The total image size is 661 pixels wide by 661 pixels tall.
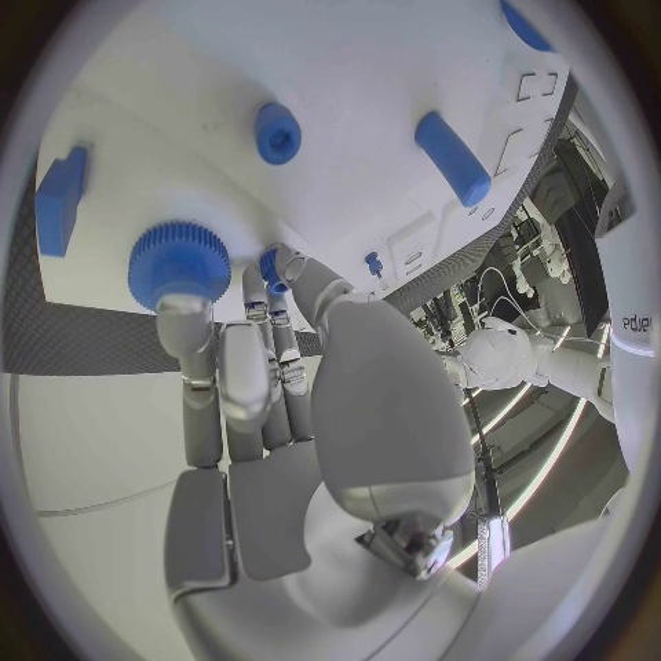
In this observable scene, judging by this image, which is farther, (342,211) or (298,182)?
(342,211)

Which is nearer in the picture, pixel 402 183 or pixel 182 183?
pixel 182 183

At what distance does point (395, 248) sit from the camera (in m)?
0.176

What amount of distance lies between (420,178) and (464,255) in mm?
350

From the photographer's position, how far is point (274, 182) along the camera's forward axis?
0.074 m

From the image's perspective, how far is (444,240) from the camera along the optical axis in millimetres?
208

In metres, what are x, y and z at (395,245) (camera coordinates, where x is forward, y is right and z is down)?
(0.172, 0.072, -0.069)

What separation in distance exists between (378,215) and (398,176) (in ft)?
0.132

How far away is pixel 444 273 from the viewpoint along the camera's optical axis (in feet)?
1.257

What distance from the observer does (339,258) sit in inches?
6.46

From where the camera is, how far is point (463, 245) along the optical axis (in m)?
0.252

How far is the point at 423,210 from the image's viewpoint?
0.143 meters

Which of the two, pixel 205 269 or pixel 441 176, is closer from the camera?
pixel 205 269

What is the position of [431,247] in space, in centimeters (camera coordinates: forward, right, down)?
(21.0, 14.0, -8.7)

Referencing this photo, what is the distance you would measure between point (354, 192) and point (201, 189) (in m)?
0.081

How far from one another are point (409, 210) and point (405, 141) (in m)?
0.080

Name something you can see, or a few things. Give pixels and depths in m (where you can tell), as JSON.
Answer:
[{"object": "short blue hollow cylinder", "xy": [276, 134], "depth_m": 0.041}, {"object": "blue toothed gear", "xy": [179, 266]}, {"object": "blue block", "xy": [61, 203]}, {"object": "blue peg", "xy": [452, 157], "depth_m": 0.054}, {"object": "white task board", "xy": [373, 83]}]

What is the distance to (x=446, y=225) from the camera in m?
0.172
